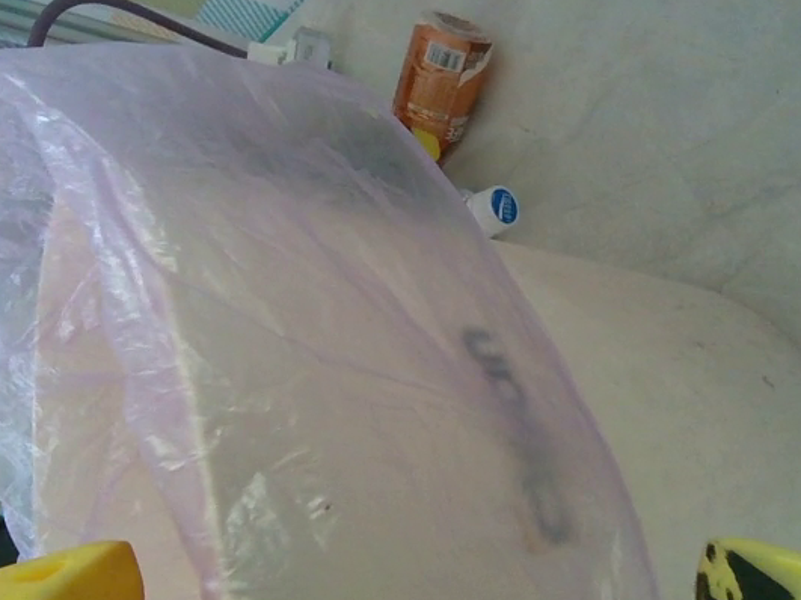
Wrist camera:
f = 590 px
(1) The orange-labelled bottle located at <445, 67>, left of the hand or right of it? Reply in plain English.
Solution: Right for the orange-labelled bottle located at <445, 67>.
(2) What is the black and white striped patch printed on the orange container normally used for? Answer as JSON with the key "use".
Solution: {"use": "scanning to identify the product"}
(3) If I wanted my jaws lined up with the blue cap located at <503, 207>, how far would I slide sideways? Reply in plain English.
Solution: 6.1 cm right, more or less.
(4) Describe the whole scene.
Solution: A large sheet or bag of thin purple plastic covers much of a pale surface, with some dark lettering showing faintly through it. Beyond it are an orange cylindrical container, a small white item with a blue label on its end, and a dark cable. Yellow tips, probably from the gripper, show at the bottom corners.
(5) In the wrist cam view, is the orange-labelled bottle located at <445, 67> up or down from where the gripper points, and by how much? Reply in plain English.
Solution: Around 6.6 cm up, I think.
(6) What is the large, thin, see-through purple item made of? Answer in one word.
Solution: Plastic
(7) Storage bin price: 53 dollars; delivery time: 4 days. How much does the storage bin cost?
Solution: 53 dollars
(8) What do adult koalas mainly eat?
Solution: Adult koalas mainly eat eucalyptus leaves.
